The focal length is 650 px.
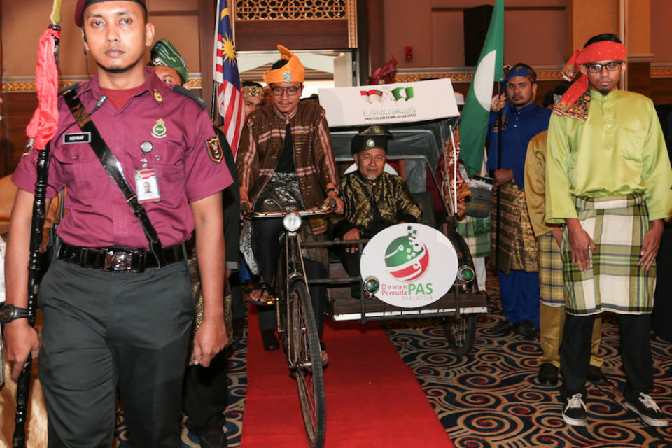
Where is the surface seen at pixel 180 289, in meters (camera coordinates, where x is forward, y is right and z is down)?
(1.90, -0.45, 0.19)

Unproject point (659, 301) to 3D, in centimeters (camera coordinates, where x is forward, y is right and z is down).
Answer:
(438, 219, 52)

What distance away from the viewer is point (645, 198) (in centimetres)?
309

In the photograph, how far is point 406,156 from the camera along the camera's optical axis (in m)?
4.48

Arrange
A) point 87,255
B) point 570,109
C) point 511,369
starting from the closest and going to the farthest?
point 87,255 → point 570,109 → point 511,369

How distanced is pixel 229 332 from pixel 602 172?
1889 mm

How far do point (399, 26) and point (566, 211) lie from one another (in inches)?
232

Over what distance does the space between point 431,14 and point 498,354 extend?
220 inches

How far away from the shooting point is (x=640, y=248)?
307 cm

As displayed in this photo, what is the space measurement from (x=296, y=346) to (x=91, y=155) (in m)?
1.67

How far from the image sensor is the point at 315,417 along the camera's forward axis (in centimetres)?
288

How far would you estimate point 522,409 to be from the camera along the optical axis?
3291 mm

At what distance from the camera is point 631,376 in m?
3.13

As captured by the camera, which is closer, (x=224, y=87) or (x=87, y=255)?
(x=87, y=255)

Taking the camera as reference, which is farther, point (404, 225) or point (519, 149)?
point (519, 149)

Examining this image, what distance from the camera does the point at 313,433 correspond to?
2904 millimetres

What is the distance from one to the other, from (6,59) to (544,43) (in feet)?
22.8

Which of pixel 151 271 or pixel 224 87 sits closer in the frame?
pixel 151 271

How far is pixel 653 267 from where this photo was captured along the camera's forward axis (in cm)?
315

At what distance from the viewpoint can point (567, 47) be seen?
861cm

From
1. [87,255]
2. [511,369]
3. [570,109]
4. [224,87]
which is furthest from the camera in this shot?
[224,87]

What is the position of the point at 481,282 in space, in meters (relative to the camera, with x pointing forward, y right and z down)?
(5.27, 1.19, 0.48)

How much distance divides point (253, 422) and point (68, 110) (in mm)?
1938
